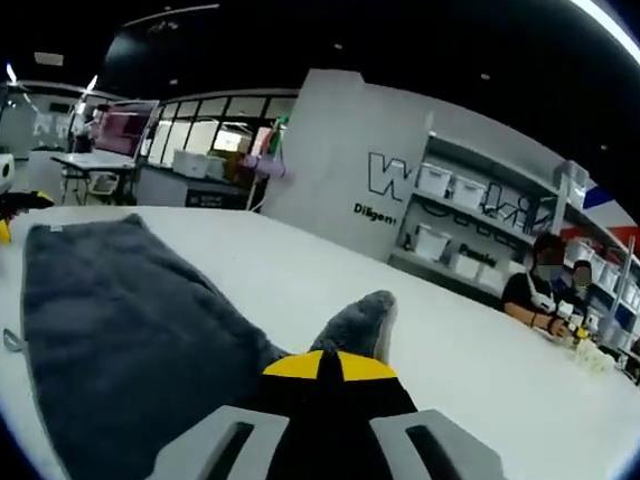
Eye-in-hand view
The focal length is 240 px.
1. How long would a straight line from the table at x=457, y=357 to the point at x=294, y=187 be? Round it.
~9 feet.
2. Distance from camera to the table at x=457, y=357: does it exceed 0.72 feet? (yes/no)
Yes.
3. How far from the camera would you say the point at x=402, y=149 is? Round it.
~8 feet.
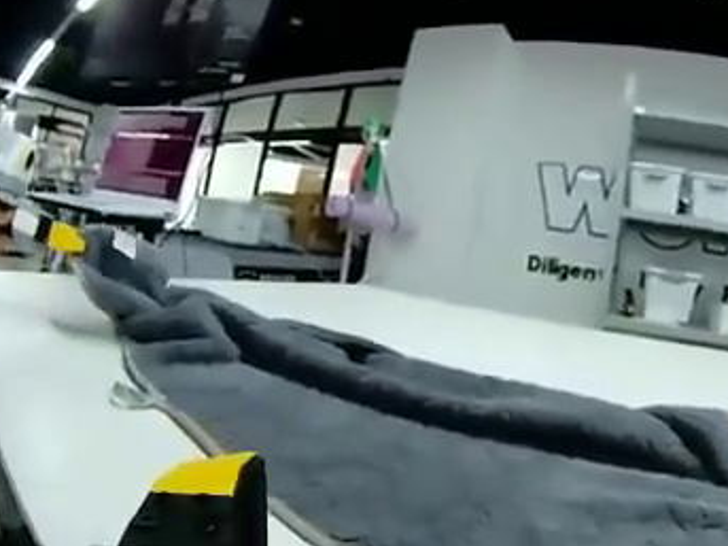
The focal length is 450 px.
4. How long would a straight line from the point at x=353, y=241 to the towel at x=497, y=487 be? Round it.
~9 feet.
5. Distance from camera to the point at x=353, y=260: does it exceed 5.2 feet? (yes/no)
Yes.
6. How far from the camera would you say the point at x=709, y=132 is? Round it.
~6 feet.
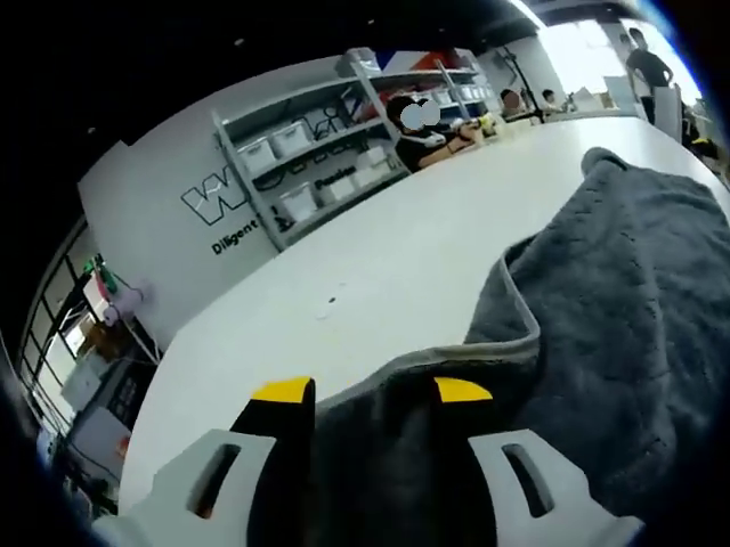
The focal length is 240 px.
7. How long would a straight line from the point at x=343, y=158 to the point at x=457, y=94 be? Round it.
~6 feet.
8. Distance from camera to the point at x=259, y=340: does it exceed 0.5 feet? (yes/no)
Yes.
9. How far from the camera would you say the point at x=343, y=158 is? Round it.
~9 feet.
